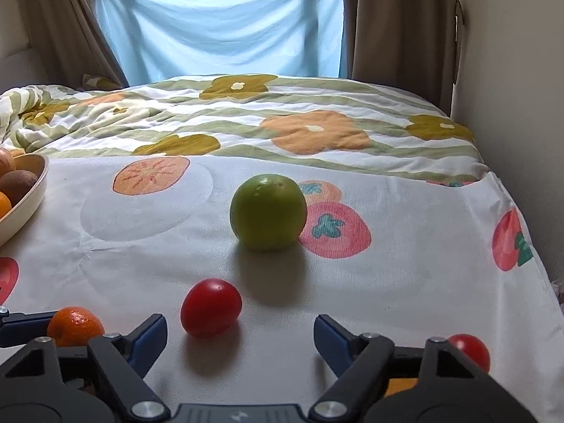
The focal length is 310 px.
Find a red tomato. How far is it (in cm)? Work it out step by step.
Location: (210, 308)
Opposite edges: (196, 337), (225, 280)
Span in pixels = √((225 - 196)² + (337 - 280)²) = 64 px
Real span ≈ 3.5 cm
Depth = focal length × real span / span in pixels = 310 × 3.5 / 64 = 17.0 cm
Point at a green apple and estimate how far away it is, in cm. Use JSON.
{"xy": [268, 212], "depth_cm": 19.2}
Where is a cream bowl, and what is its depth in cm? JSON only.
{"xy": [38, 185], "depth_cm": 26.2}
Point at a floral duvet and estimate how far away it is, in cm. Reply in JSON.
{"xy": [275, 114], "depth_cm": 83.7}
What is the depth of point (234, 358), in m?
0.160
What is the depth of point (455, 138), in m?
0.639
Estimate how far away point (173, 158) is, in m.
0.334
